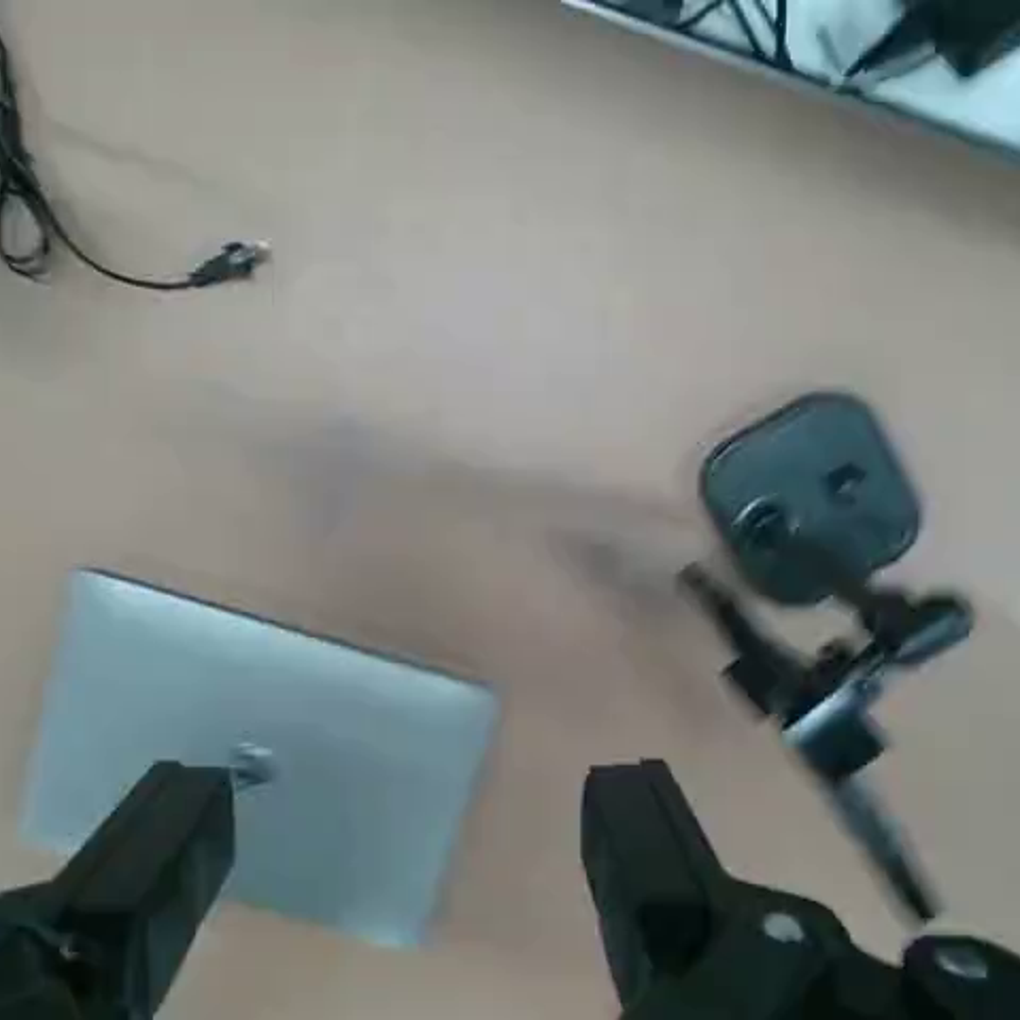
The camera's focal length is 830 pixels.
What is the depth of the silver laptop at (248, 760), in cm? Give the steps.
Real size ≈ 30.5 cm
Edges: (45, 701), (459, 822)
Size in the image = √((459 - 45)² + (822 - 701)²) = 431 px
Depth = focal length × real size / size in the image = 830 × 30.5 / 431 = 58.7 cm
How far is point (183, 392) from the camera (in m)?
0.548
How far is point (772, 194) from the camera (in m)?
0.521
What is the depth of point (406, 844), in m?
0.586
